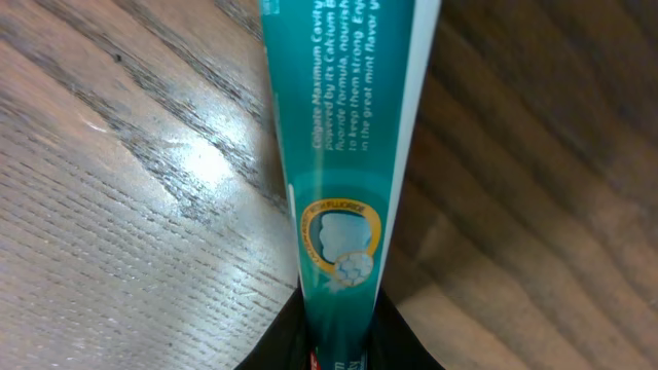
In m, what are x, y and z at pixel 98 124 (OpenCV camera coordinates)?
(-0.052, -0.014, 0.073)

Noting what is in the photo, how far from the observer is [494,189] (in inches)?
3.14

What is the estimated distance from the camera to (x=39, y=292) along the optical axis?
0.10 metres

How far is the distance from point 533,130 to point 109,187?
9.9 cm

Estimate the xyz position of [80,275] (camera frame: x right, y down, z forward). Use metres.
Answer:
(-0.071, 0.025, 0.093)

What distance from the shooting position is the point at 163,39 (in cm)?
6.5

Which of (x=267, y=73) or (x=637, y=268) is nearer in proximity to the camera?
(x=267, y=73)

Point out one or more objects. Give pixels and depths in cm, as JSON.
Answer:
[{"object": "teal toothpaste tube", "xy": [344, 154], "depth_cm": 5.1}]

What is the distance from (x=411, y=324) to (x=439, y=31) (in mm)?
80

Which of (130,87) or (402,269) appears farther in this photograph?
(402,269)

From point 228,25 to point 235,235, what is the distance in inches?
1.94

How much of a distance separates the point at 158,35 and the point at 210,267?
0.06 metres

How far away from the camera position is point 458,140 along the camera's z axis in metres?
0.07

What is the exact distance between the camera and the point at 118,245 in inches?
3.46

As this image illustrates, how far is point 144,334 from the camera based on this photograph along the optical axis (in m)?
0.10

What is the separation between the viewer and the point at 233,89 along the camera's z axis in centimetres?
7.0

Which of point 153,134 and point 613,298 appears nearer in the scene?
point 153,134

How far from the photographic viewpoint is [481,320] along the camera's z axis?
9.9 centimetres
